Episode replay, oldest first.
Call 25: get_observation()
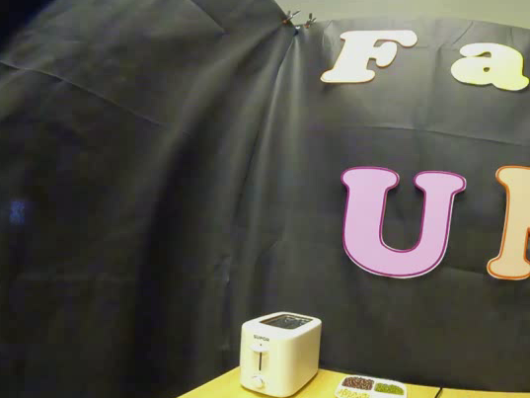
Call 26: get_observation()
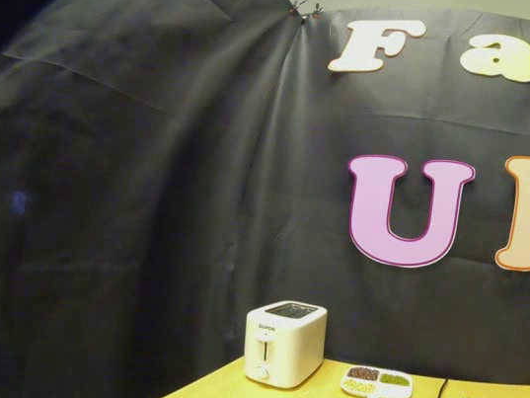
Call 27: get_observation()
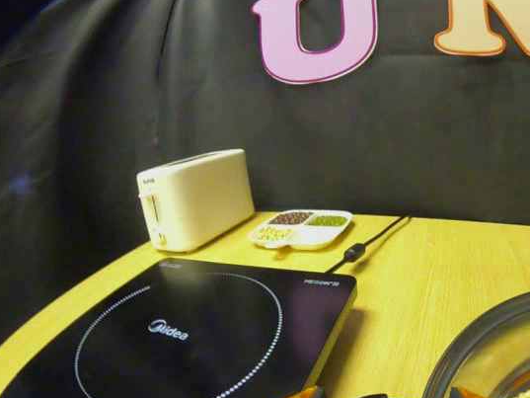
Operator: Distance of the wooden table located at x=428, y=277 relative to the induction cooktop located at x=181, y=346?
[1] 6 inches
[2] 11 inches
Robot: 2
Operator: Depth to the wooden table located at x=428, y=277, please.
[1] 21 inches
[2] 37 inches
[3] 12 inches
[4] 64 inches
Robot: 3
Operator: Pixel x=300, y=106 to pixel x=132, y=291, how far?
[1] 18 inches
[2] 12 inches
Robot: 1
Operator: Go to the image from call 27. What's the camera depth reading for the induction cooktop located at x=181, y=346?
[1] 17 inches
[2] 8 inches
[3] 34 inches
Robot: 2
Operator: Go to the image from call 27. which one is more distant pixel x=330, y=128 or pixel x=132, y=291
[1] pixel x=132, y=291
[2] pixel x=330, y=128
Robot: 2
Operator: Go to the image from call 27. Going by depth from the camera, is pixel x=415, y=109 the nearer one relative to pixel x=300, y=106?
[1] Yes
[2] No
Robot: 1
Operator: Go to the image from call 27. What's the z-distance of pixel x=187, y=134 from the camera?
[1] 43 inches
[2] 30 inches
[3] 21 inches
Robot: 2
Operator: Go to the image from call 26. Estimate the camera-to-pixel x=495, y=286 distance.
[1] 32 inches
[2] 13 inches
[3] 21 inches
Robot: 3
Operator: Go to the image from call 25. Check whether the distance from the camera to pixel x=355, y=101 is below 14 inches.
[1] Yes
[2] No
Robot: 2
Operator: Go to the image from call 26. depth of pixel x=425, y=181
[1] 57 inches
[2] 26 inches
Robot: 2
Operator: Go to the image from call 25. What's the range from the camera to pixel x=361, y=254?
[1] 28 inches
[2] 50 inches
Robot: 1
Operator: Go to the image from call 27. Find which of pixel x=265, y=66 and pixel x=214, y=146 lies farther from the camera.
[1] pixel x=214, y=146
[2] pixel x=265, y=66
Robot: 1
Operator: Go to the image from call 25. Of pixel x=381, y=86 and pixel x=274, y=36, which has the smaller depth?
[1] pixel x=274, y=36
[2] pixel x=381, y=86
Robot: 2
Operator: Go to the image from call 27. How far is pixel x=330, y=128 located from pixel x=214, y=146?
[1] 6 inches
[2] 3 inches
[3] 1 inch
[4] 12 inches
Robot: 4
